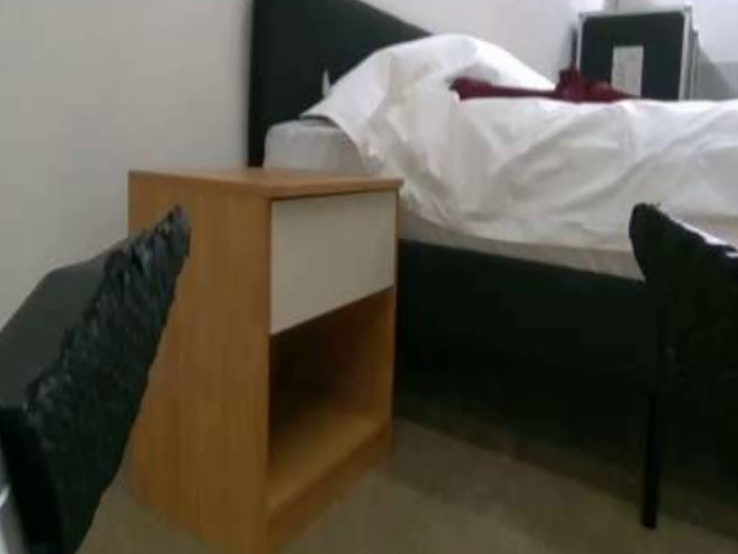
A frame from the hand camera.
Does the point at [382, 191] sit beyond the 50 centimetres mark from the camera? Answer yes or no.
Yes
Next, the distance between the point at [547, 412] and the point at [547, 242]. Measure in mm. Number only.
470
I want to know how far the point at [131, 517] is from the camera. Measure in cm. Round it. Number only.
93
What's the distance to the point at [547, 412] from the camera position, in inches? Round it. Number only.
53
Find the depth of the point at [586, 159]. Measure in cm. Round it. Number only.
96
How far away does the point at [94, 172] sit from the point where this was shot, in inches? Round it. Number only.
43
